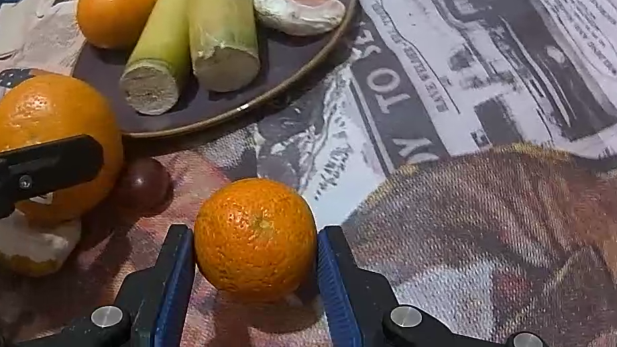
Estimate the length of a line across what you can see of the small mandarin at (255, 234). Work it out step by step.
Physical size ≈ 3.7 cm
Endpoints: (255, 177), (255, 303)
Size in pixels = 303 − 177 = 126 px
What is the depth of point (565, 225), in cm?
12.6
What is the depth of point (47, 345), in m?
0.070
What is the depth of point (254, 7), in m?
0.229
